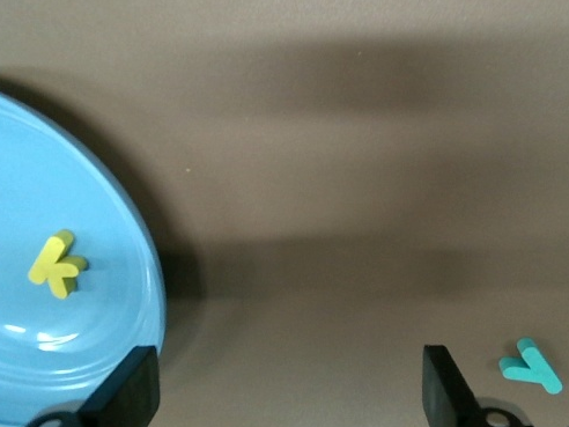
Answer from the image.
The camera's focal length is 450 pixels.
> I need to know whether the blue plate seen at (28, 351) is less than 18 inches from the hand's fingertips. (Y/N)
Y
